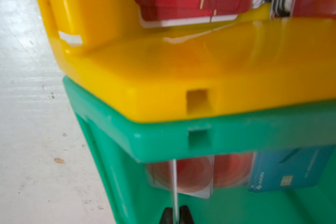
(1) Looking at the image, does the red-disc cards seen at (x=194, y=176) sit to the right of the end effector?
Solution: yes
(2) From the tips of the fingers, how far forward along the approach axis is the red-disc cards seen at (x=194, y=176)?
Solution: 4.0 cm.
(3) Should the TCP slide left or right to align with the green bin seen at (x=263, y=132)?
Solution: From what I can see, right.
